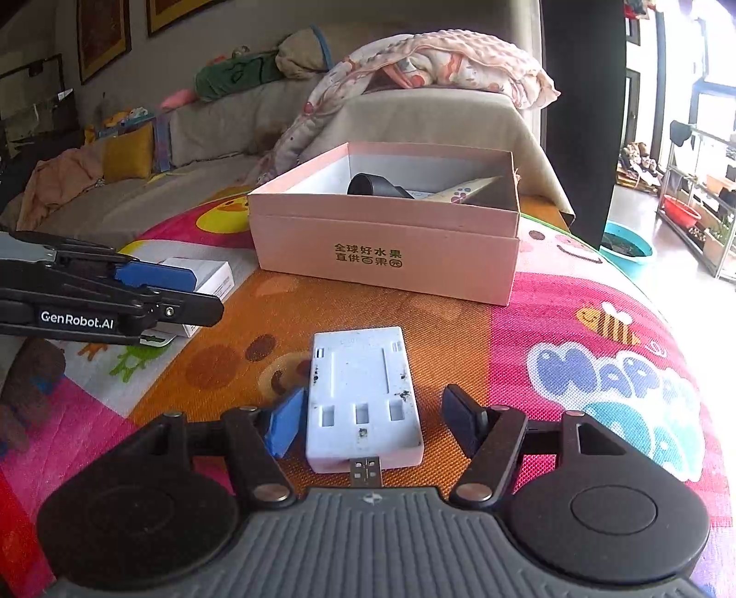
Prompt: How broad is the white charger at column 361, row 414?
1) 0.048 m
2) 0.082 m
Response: 1) 0.048 m

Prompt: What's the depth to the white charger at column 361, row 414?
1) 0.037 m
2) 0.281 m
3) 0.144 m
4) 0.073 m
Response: 3) 0.144 m

